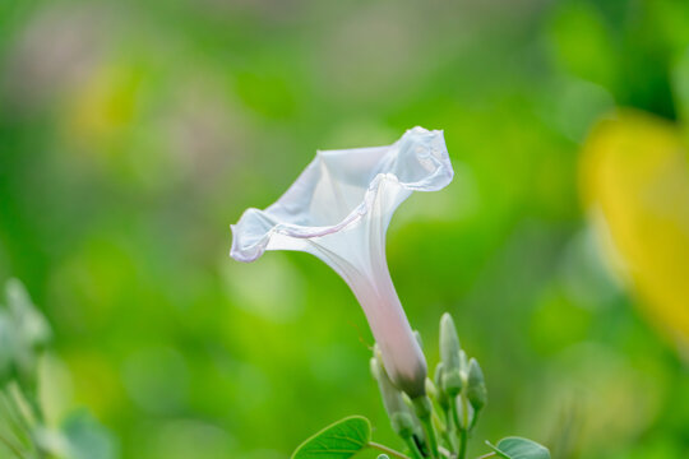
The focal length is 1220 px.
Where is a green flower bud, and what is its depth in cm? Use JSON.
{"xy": [449, 344], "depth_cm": 30.3}
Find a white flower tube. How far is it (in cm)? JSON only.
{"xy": [355, 230], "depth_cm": 29.7}
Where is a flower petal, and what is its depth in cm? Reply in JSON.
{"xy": [342, 191], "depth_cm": 32.3}
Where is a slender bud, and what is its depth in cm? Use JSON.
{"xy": [392, 399], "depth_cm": 30.1}
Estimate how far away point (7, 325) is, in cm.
35.3
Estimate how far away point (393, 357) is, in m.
0.30
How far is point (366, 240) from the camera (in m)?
0.30
